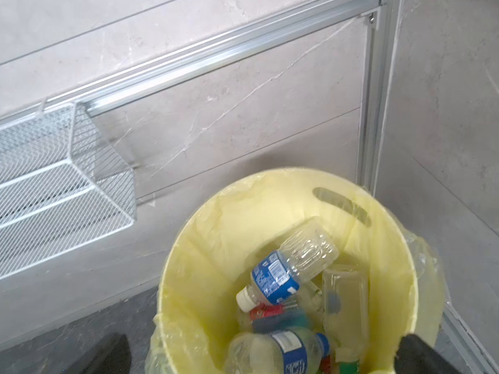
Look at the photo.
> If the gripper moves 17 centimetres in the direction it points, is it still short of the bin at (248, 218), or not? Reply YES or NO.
YES
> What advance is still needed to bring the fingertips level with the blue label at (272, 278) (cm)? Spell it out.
twenty-three centimetres
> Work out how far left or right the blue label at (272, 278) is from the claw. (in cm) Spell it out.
two centimetres right
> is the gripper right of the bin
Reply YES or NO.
YES
